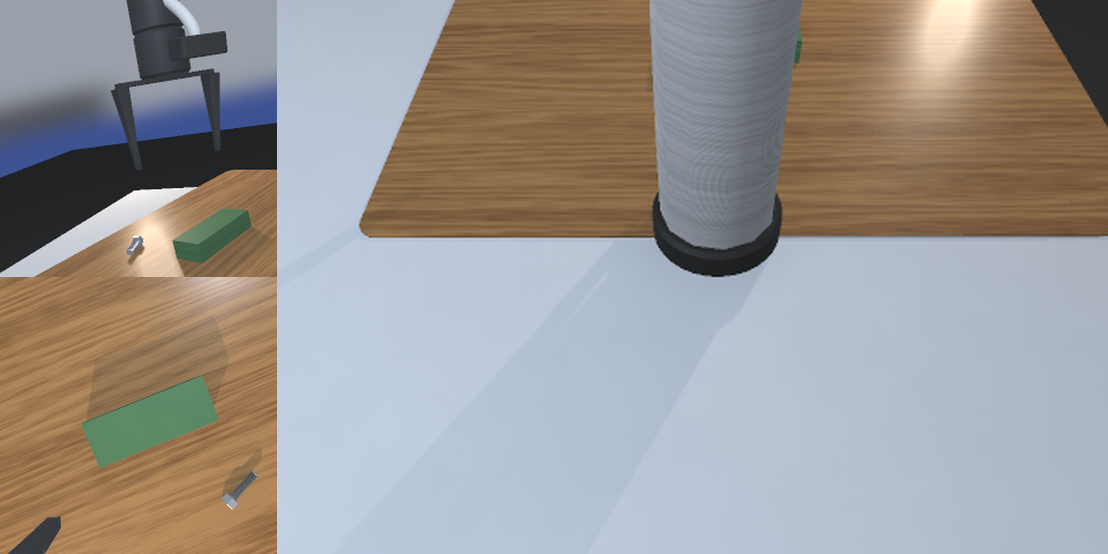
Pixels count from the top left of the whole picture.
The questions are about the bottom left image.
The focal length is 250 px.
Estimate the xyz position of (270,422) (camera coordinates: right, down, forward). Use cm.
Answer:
(11.9, 0.6, 21.8)

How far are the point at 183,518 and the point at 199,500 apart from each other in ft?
0.07

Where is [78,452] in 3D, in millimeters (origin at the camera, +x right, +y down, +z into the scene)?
(-52, 33, 217)

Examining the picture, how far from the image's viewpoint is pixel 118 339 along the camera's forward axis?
208mm

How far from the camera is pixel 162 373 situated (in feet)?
0.69

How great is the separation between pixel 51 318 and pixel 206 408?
0.15 m

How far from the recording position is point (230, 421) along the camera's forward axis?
0.22m

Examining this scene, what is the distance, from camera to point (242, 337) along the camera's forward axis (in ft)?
0.69

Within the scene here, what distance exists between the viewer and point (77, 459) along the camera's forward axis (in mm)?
217

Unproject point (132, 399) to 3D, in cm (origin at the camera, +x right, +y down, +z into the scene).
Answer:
(-0.5, -1.4, 21.3)

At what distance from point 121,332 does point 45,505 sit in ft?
0.54

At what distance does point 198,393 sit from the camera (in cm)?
19.2

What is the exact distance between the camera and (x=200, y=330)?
209 millimetres

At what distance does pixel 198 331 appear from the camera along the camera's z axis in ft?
0.69

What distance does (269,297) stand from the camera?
20.7 centimetres
